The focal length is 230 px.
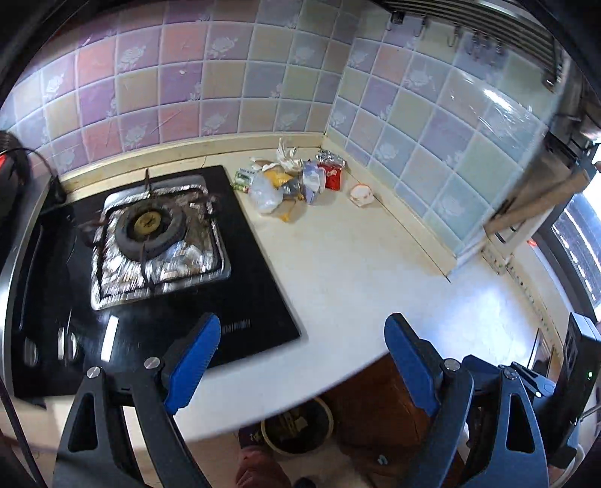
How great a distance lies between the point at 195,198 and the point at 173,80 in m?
0.279

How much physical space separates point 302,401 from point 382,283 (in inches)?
8.90

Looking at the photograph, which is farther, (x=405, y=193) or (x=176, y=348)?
(x=405, y=193)

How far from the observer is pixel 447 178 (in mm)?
363

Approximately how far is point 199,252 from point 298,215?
0.196 m

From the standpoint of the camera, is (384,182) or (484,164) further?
(384,182)

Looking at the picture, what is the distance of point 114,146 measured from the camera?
14.30 inches

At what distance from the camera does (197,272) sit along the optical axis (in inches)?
11.43

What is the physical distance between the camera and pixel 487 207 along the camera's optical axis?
0.997ft

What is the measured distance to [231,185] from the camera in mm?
441

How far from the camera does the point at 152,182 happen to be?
400 mm

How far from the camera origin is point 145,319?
0.775 ft

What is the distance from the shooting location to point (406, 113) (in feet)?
1.275

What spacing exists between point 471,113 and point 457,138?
0.200ft

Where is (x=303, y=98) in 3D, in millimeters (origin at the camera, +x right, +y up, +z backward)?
(13, 403, -511)

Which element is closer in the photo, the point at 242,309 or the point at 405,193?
the point at 242,309

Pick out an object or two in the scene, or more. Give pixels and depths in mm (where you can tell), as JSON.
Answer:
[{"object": "foil-lined gas burner", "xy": [154, 244], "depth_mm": 272}, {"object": "round yellow-rimmed trash bin", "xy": [296, 431], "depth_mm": 708}, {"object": "stove knobs", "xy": [67, 345]}, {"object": "cream desk", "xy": [338, 285], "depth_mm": 343}]

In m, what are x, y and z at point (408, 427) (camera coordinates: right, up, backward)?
(0.227, -0.360, -0.335)
